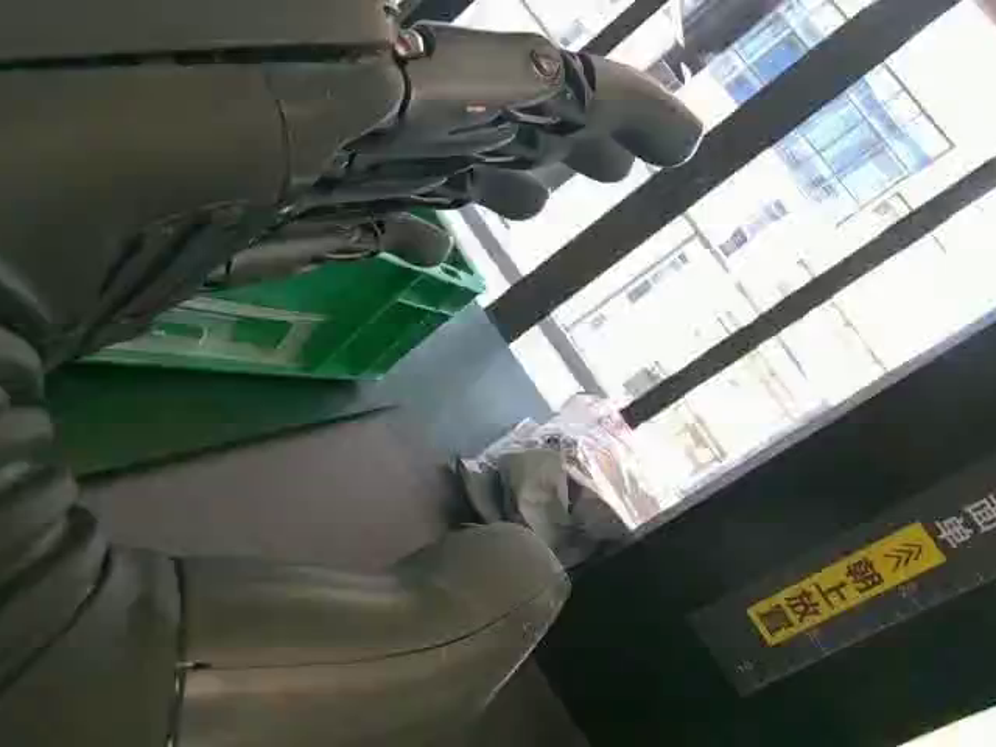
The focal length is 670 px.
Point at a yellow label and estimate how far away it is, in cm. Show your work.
Pixel: (903, 556)
Edge pixels: (756, 628), (933, 540)
Span in the image = √((933 − 756)² + (628 − 540)²) = 198 px
True span ≈ 10.6 cm
Distance = focal length × true span ÷ span in the image = 670 × 10.6 ÷ 198 = 35.9 cm
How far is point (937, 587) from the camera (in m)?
0.35
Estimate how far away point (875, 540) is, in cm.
35.7
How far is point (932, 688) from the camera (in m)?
0.35
